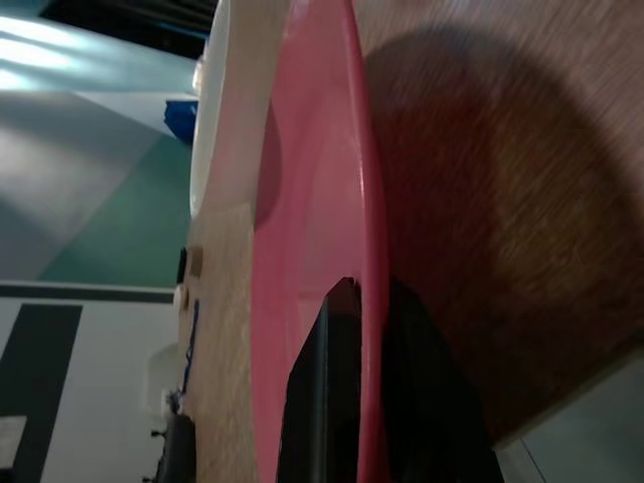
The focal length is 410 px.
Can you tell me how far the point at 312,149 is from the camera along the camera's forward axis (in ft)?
0.567

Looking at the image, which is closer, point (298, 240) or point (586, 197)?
point (586, 197)

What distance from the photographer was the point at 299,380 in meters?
0.071

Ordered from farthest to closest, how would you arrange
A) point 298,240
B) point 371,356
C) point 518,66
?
point 298,240, point 518,66, point 371,356

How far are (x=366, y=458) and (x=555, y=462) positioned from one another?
0.058m

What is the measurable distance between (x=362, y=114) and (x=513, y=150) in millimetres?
39

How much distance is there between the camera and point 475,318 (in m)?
0.093

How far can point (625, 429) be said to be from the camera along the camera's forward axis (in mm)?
82

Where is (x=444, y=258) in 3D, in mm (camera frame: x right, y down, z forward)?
(32, 5, 105)

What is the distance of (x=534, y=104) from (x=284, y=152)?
0.444 feet

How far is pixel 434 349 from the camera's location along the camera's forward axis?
0.071 meters

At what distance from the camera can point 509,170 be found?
0.296 feet

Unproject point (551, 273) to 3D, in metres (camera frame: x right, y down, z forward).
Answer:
(0.046, 0.007, 0.079)

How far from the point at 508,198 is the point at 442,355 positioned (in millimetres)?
41

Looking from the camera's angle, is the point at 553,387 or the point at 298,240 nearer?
the point at 553,387

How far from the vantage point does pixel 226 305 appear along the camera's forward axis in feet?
1.179

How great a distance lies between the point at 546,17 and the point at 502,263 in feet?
0.174

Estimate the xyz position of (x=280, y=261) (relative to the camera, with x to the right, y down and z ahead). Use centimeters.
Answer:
(-2.1, 1.1, 21.1)

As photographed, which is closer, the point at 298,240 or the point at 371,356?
the point at 371,356

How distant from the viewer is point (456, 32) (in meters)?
0.111

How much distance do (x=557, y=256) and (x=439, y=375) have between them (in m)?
0.035

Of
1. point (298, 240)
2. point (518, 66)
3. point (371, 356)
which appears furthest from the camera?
point (298, 240)

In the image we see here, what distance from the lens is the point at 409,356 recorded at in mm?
68
